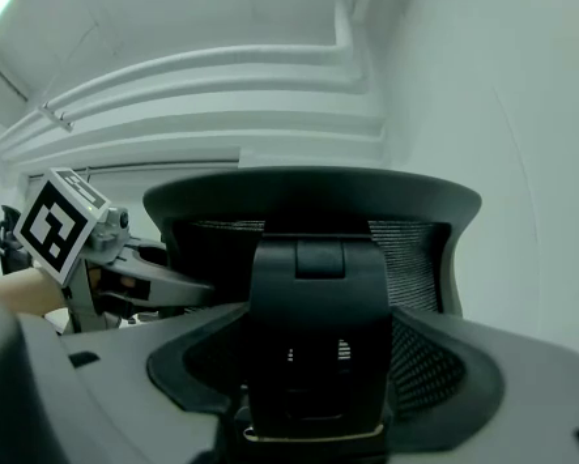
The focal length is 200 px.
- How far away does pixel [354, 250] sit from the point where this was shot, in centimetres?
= 9.1
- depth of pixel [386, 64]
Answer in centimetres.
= 108.6
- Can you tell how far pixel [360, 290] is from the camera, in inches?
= 3.3
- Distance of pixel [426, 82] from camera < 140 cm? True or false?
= True
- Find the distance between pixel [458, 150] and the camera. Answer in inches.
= 23.6
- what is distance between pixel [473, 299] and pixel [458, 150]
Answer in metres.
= 0.605
